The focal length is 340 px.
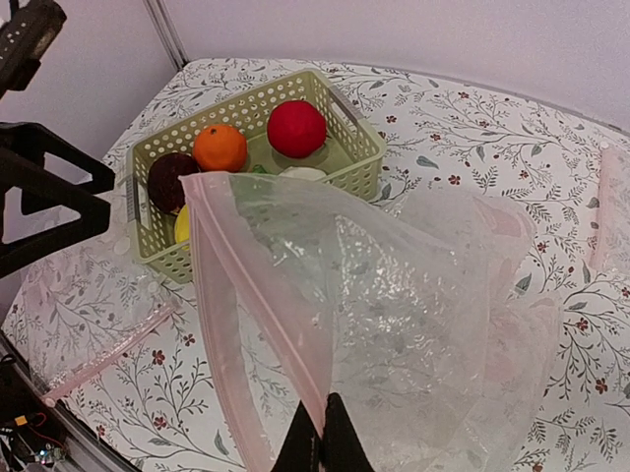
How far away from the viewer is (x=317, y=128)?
41.0cm

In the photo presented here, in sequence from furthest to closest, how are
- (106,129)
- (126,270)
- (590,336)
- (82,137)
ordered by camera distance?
(106,129), (82,137), (126,270), (590,336)

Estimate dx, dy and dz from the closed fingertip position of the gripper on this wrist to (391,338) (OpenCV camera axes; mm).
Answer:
(68, 44, 199)

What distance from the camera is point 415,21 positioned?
18.53 inches

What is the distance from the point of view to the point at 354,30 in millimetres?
531

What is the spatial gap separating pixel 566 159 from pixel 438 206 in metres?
0.243

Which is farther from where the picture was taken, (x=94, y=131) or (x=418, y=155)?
(x=94, y=131)

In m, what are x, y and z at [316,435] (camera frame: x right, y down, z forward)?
(0.000, 0.049, 0.071)

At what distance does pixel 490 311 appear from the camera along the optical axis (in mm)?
310

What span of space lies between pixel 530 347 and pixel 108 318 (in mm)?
501

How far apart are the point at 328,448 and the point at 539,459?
0.326 metres

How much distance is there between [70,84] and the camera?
476mm

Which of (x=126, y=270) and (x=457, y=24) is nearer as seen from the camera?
(x=126, y=270)

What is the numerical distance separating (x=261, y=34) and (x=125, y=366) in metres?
0.637

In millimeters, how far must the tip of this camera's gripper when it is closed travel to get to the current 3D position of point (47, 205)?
234

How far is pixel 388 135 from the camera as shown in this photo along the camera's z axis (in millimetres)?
464

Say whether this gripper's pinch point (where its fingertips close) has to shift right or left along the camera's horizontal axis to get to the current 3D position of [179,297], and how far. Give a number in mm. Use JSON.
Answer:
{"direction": "left", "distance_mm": 166}

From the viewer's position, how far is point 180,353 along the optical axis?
1.123 ft

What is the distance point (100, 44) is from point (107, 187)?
535 millimetres

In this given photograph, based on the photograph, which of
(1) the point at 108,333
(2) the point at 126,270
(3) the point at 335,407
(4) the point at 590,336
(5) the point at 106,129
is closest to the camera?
(3) the point at 335,407

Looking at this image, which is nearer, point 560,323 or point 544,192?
point 560,323

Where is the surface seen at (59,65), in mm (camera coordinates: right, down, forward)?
(-476, -313, 440)

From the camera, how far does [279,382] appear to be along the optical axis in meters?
0.317

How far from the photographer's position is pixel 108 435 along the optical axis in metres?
0.296

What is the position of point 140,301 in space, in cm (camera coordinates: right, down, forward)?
(-22.4, 8.6, 38.2)

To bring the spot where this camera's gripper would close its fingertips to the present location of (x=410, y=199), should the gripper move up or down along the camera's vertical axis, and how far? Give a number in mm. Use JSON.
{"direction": "up", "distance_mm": 95}

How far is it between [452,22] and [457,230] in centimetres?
36.0
